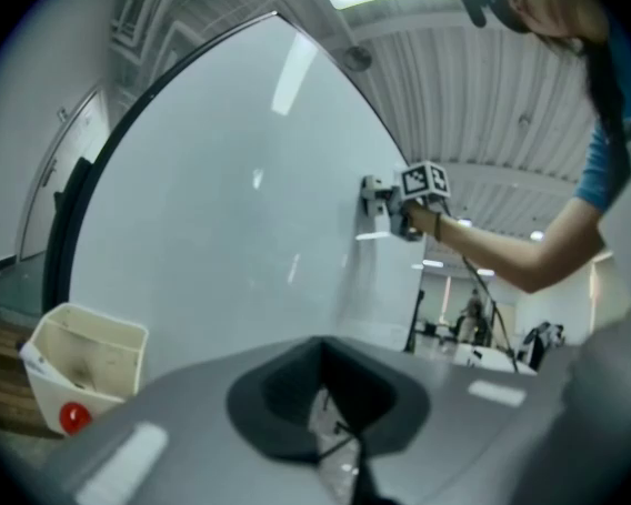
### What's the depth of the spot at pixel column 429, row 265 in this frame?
443.9 cm.

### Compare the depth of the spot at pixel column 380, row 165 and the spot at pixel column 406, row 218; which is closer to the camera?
The spot at pixel column 406, row 218.

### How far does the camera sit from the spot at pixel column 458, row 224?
27.6 cm.

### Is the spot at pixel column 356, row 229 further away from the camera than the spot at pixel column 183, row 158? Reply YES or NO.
YES.

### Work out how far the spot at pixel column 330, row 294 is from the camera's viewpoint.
36.4 cm.

